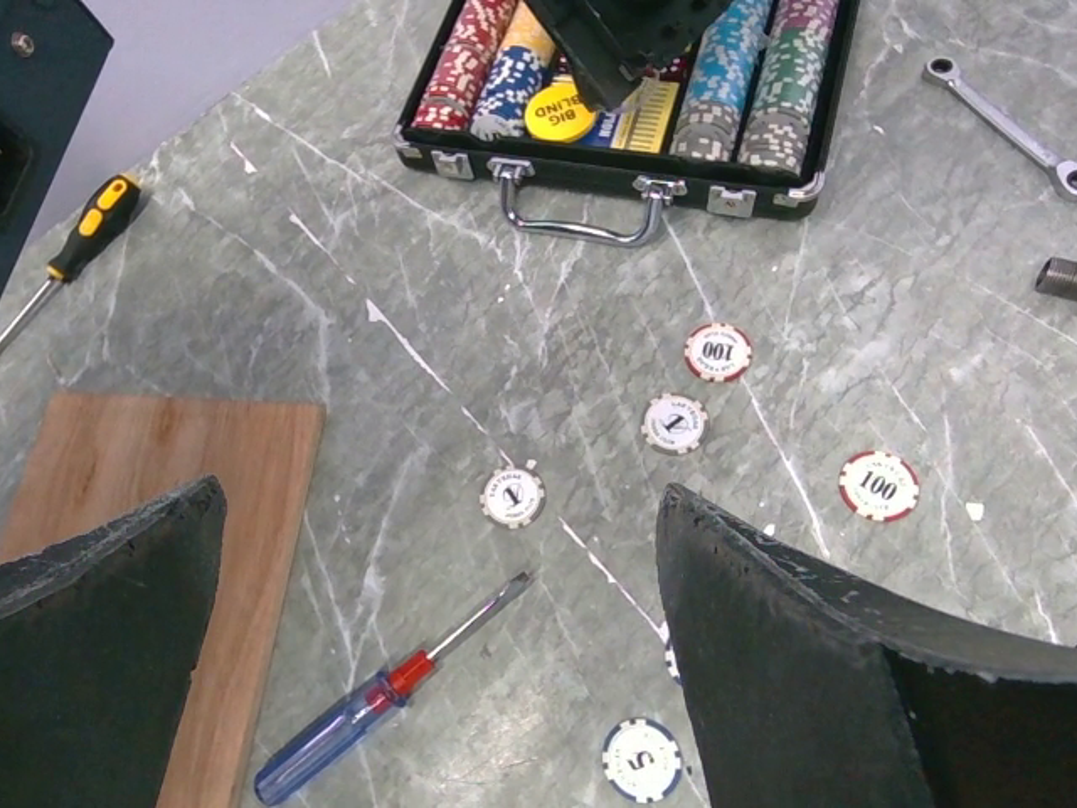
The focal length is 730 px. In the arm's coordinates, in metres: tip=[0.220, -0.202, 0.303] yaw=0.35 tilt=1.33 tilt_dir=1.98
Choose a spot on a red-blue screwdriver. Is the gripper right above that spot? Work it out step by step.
Red-blue screwdriver: pixel (330, 736)
Spot straight below the gripper: (561, 657)
Gap right in the picture ~ -0.130 m
Gap up in the picture ~ -0.043 m
Picture right, in the arm's axes = (cos(yaw), sin(yaw)) = (cos(0.35), sin(0.35)) = (0.939, 0.343)
Picture up, in the arm's axes = (-sin(yaw), cos(yaw)) = (-0.343, 0.939)
Move = gap right * picture right + gap up * picture up = -0.130 * (0.939, 0.343) + (-0.043) * (-0.343, 0.939) = (-0.107, -0.085) m
Goal = tip + move = (0.220, -0.202) + (-0.107, -0.085) = (0.113, -0.287) m
Distance to move = sqrt((-0.107)**2 + (-0.085)**2) = 0.137 m
Lined up (within 0.02 m)? 0.137 >= 0.02, so no
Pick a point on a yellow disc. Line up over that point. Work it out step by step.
Yellow disc: pixel (557, 116)
Spot straight below the gripper: (561, 657)
Gap right in the picture ~ 0.015 m
Gap up in the picture ~ 0.351 m
Picture right, in the arm's axes = (cos(yaw), sin(yaw)) = (cos(0.35), sin(0.35)) = (0.939, 0.343)
Picture up, in the arm's axes = (-sin(yaw), cos(yaw)) = (-0.343, 0.939)
Move = gap right * picture right + gap up * picture up = 0.015 * (0.939, 0.343) + 0.351 * (-0.343, 0.939) = (-0.106, 0.335) m
Goal = tip + move = (0.220, -0.202) + (-0.106, 0.335) = (0.114, 0.133) m
Distance to move = sqrt((-0.106)**2 + 0.335**2) = 0.351 m
Lined up to begin with (within 0.02 m)? 0.351 >= 0.02, so no
